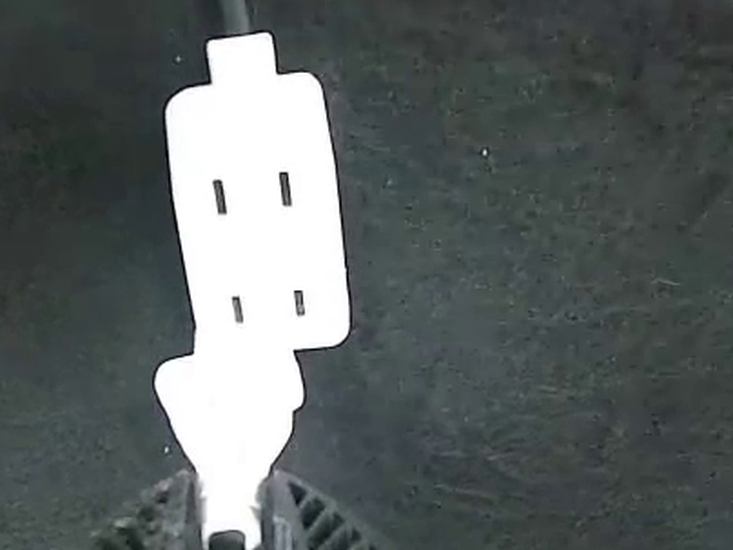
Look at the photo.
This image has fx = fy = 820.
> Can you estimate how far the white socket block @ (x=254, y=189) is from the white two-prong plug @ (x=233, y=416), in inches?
1.6 inches
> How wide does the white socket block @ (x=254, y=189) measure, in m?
0.028 meters
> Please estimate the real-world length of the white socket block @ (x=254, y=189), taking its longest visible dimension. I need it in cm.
5.6 centimeters
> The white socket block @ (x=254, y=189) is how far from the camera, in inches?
5.6 inches
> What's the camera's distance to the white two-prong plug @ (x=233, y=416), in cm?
13.8 centimeters
